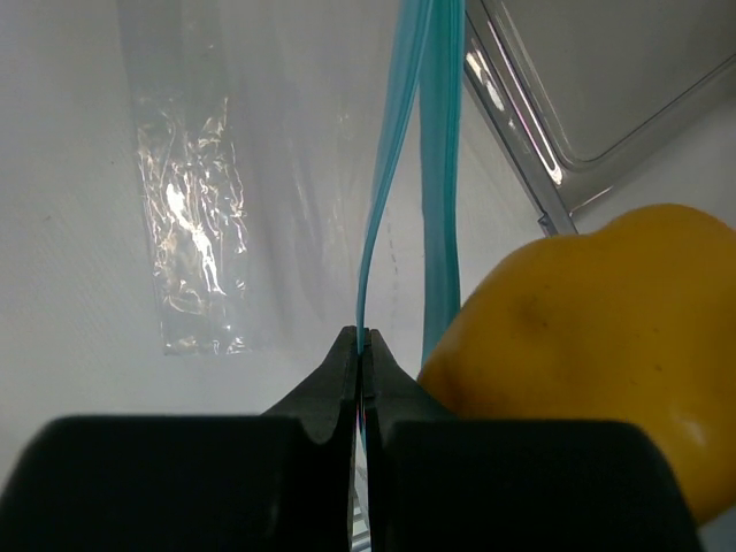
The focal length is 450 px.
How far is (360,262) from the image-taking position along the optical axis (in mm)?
312

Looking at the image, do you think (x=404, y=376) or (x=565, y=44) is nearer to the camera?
(x=404, y=376)

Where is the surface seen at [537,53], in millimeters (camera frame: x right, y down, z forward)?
(106, -143, 281)

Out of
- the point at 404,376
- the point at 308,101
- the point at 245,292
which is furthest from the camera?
the point at 245,292

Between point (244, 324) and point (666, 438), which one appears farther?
point (244, 324)

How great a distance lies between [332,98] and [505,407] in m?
0.228

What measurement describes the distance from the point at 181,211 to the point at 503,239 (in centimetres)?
22.4

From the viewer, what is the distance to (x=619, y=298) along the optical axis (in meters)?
0.080

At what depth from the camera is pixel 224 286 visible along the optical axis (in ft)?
0.995

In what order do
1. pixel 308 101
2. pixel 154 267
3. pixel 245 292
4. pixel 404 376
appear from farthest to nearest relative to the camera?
1. pixel 245 292
2. pixel 154 267
3. pixel 308 101
4. pixel 404 376

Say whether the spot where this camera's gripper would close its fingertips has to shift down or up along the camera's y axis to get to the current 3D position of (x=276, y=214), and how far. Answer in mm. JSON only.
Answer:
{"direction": "up", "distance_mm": 62}

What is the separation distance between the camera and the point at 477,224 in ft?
1.064

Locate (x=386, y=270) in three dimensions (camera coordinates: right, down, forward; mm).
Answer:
(12, -7, 324)

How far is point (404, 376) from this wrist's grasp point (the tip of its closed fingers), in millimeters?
51

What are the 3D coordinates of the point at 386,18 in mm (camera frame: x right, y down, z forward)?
(10, -149, 254)

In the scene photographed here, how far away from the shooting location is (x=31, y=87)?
23.2 centimetres

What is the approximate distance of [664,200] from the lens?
13.84 inches

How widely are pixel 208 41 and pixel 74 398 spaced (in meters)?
0.256

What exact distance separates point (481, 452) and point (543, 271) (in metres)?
0.065

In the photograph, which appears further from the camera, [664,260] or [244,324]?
[244,324]

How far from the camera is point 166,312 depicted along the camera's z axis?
302 millimetres

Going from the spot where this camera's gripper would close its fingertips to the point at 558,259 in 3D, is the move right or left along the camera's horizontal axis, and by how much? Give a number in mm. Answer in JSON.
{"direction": "right", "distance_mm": 39}

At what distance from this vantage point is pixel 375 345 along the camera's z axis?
0.406 ft

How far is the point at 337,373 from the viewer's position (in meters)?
0.101

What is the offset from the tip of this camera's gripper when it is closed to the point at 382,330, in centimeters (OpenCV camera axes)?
(1.2, 1.9, 19.7)

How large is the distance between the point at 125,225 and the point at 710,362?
29.0cm

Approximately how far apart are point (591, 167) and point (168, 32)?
0.287 meters
